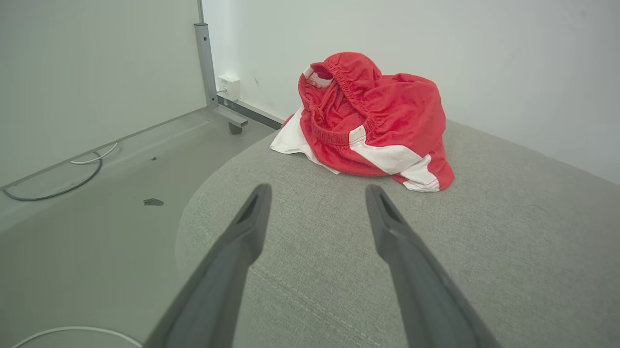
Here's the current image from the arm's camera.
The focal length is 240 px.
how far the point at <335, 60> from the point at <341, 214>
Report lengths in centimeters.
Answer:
24.9 cm
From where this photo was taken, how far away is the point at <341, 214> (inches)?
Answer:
10.4 in
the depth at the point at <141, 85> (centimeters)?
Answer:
73.4 cm
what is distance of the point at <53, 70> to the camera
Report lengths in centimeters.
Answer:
55.1 cm
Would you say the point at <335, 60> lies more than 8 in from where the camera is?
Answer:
Yep
